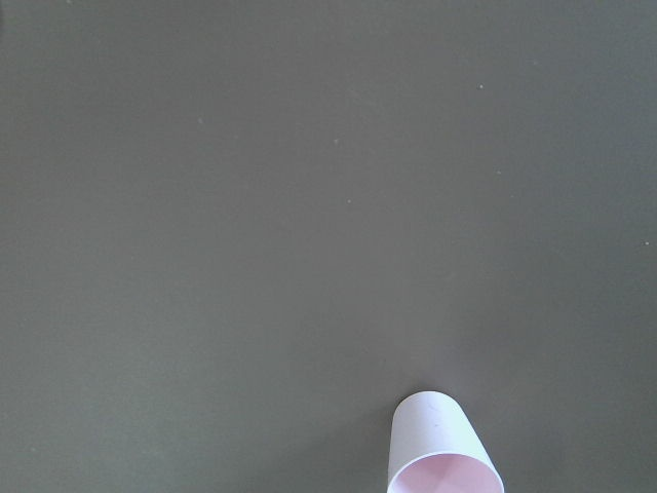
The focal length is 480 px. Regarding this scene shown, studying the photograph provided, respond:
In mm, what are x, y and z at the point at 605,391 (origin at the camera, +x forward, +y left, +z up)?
(372, -216, -111)

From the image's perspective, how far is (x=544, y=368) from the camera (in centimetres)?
36.7

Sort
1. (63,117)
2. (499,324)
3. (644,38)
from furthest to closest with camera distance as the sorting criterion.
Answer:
(499,324)
(63,117)
(644,38)

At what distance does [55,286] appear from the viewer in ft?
1.18

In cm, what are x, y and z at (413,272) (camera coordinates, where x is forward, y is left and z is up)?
(34.5, -6.1, -1.7)

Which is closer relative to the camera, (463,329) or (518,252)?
(518,252)

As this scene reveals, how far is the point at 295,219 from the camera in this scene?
0.34m

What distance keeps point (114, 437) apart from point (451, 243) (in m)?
0.32

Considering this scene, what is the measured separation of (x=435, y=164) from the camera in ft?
1.05

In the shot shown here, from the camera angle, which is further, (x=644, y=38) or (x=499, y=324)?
(x=499, y=324)

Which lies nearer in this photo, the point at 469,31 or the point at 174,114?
the point at 469,31

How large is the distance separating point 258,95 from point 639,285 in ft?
0.98

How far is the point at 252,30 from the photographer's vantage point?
296mm

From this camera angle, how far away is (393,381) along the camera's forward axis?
0.38 metres

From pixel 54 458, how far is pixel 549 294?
43.4 centimetres

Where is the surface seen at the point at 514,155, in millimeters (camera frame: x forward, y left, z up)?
(315, -123, 62)

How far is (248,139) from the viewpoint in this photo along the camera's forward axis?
1.044ft

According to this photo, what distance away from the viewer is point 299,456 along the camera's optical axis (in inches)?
15.93

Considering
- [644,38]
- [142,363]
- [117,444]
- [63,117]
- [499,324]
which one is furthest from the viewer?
[117,444]

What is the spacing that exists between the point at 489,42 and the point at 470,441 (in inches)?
10.09

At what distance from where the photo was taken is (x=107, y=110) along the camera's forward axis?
1.036 ft

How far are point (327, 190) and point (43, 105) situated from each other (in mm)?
197

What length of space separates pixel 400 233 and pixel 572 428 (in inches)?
8.62
